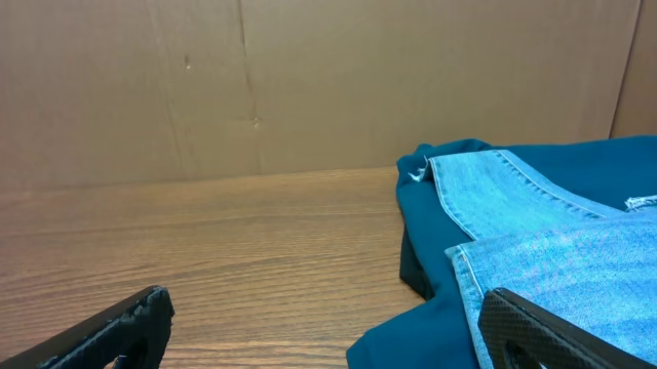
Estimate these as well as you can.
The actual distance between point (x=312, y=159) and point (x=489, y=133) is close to 34 centimeters.
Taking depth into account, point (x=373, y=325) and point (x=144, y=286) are 26 centimeters apart.
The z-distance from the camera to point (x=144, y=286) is 38 centimeters.
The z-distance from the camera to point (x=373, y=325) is 31 centimeters.
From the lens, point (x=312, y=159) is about 63 centimeters away.
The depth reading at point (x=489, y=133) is 62 centimeters.
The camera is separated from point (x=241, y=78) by 57 centimeters.
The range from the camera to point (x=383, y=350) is 26 centimeters.
